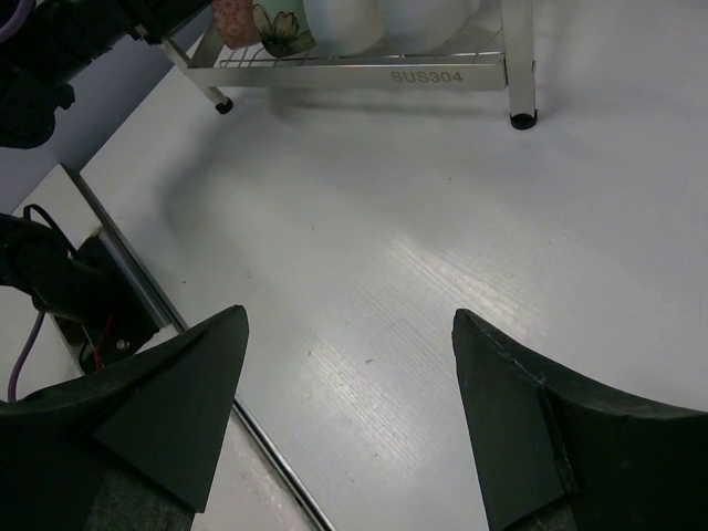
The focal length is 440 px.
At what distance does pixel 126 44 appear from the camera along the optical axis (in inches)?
25.36

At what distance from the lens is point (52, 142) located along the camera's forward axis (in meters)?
0.652

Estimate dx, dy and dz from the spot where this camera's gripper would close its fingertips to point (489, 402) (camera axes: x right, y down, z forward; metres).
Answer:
(0.036, 0.015, -0.044)

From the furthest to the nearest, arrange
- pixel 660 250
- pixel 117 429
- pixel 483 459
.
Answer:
pixel 660 250, pixel 483 459, pixel 117 429

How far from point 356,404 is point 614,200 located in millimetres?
261

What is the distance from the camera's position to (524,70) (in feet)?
1.107

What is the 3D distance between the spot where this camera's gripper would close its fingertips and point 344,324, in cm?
24.3

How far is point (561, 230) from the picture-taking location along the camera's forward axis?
34.5cm

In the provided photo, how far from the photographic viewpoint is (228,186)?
1.690ft

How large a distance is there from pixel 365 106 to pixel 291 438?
1.130 feet

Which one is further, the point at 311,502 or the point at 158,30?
the point at 158,30

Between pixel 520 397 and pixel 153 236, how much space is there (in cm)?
54.1

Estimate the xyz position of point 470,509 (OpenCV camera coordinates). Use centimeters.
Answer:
(7.5, 17.1, 29.9)

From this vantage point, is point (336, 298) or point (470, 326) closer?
point (470, 326)

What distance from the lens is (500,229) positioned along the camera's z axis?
36.5 cm

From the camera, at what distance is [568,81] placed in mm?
392

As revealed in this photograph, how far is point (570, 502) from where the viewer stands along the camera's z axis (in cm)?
6.8

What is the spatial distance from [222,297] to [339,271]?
0.135 m

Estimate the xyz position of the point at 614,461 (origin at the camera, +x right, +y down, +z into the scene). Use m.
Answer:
(0.031, 0.025, 0.053)

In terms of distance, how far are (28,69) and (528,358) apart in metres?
0.486

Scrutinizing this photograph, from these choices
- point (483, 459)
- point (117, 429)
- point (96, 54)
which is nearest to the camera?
point (117, 429)

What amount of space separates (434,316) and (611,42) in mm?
297

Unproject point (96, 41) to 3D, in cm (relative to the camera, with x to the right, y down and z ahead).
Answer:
(-24.6, -20.5, 39.7)

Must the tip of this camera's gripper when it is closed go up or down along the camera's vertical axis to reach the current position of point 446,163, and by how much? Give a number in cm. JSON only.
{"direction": "up", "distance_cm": 11.3}

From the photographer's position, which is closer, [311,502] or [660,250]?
[660,250]

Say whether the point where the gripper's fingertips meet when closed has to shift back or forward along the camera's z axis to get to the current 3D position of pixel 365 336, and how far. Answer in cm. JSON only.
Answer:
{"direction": "forward", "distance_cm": 22.8}

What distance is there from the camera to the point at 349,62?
0.404m
